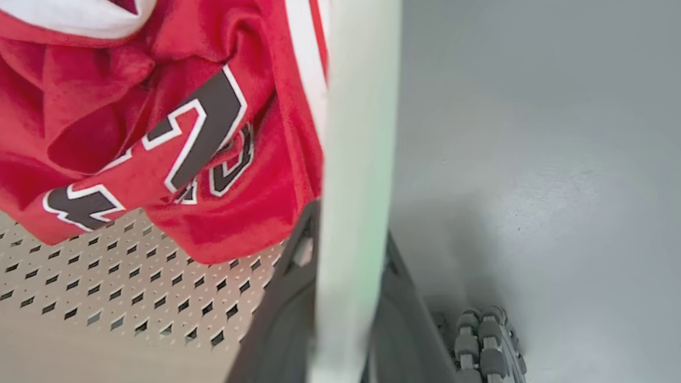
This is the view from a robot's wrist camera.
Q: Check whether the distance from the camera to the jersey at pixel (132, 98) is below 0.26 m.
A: yes
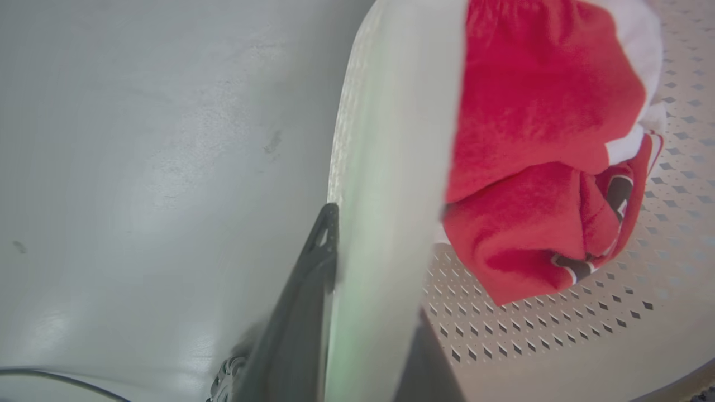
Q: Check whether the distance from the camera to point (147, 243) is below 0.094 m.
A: no
